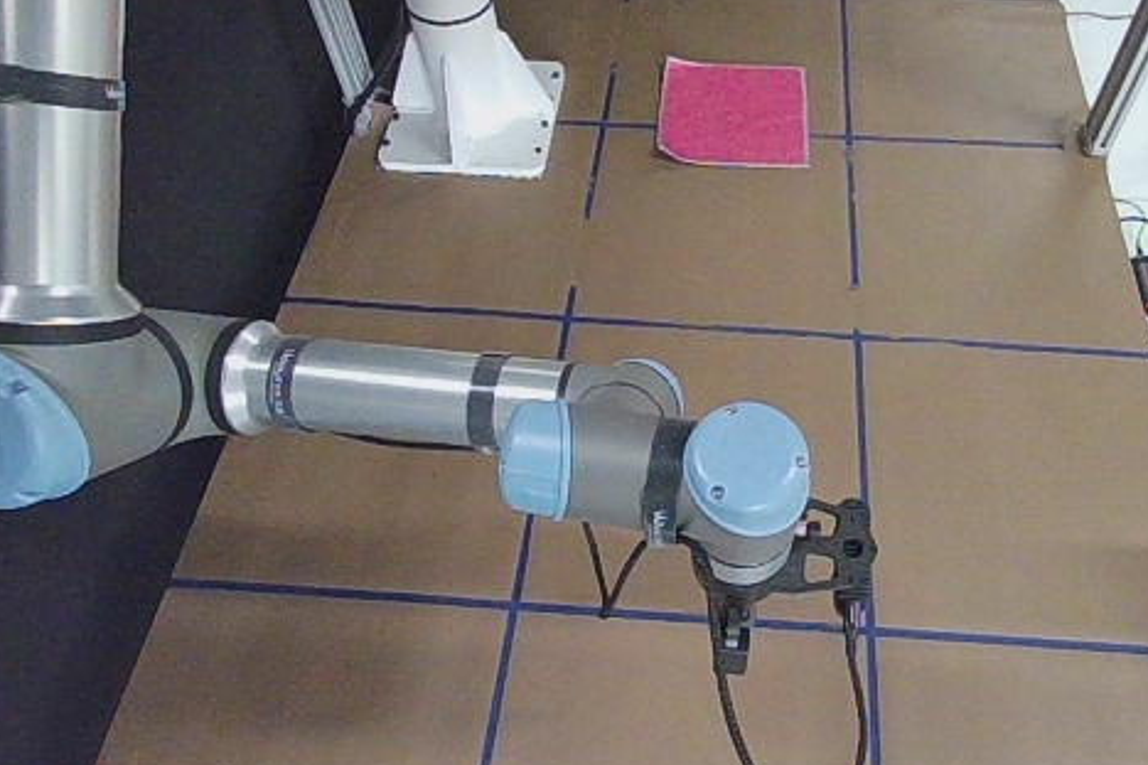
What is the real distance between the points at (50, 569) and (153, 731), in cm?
20.7
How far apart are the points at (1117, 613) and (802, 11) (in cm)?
114.8
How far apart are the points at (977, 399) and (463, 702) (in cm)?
72.2
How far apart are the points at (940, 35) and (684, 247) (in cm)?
68.0
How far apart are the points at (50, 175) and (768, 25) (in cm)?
128.7
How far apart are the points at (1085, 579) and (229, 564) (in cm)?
98.5
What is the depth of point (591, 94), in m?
1.52
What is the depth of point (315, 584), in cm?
103.4
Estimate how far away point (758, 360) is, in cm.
121.2
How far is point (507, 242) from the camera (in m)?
1.33
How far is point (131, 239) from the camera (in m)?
0.62
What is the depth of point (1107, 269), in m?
1.30
